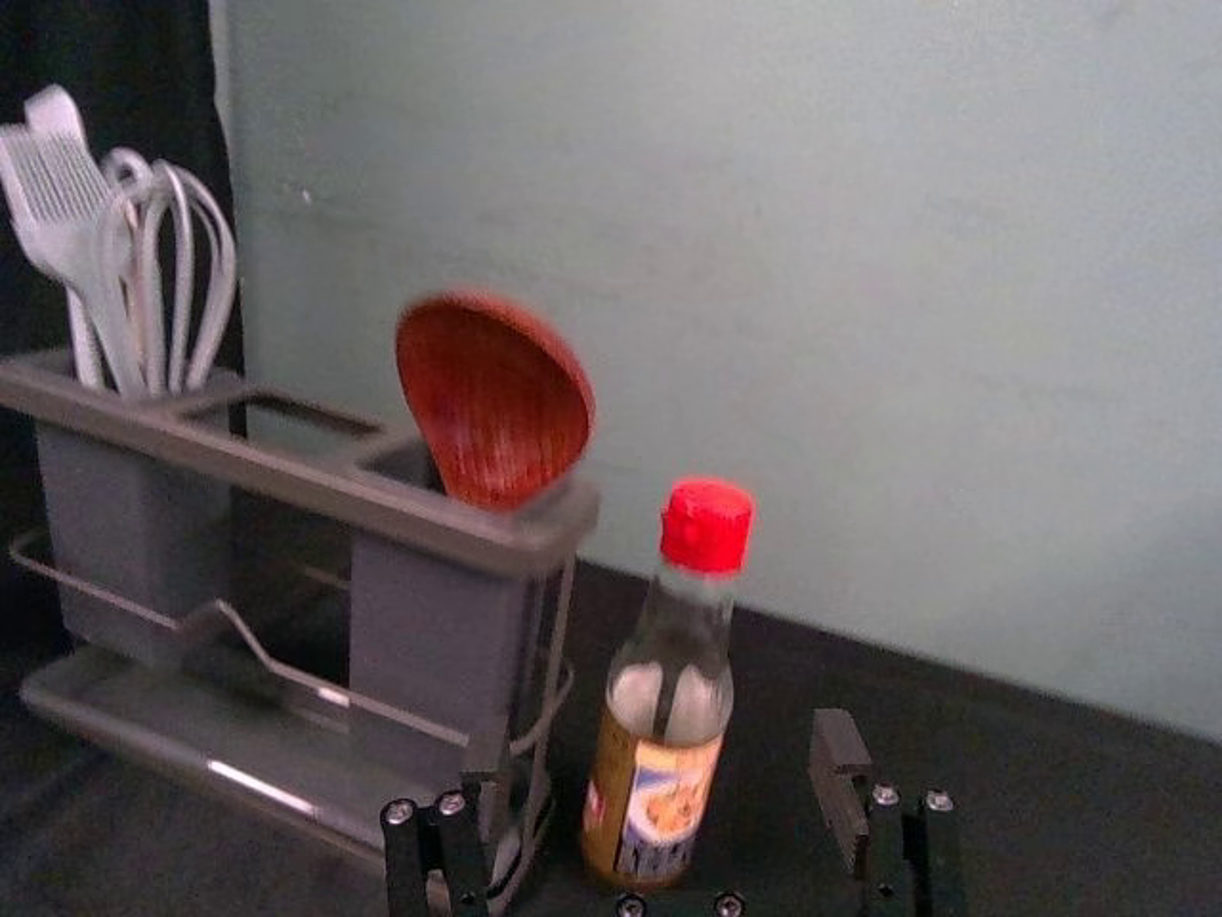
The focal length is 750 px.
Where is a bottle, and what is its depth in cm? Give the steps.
Pixel: (659, 767)
Edge pixels: (608, 672), (733, 695)
Span in the image = sqrt((733 - 608)^2 + (695 - 672)^2) = 127 px
True span ≈ 4.6 cm
Distance = focal length * true span / span in the image = 750 * 4.6 / 127 = 27.2 cm
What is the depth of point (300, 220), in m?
0.85
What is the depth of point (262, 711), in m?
0.34
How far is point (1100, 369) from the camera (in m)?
0.68
